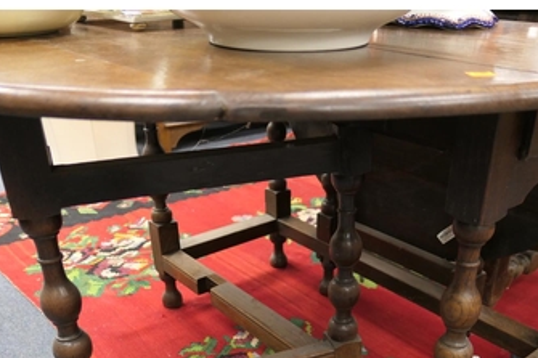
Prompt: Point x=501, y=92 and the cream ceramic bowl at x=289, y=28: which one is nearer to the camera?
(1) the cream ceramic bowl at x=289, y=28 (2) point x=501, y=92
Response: (2)

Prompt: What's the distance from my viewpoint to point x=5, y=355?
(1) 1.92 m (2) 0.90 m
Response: (1)

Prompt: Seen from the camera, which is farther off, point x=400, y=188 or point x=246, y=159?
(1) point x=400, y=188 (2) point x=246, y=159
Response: (1)

